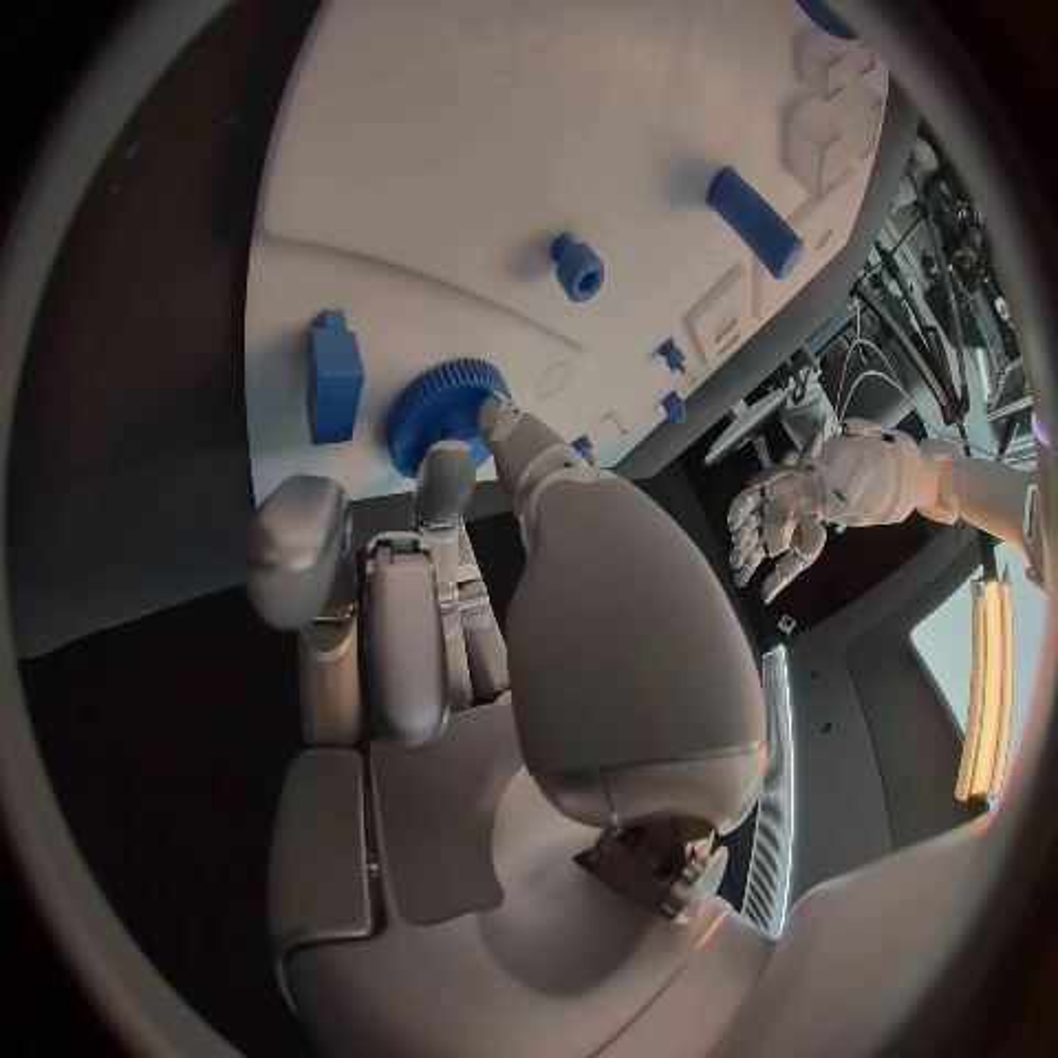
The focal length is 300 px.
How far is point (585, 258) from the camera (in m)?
0.07
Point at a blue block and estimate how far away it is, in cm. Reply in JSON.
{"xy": [333, 373], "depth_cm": 6.1}
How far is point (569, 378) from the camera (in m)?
0.17
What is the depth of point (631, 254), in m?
0.09
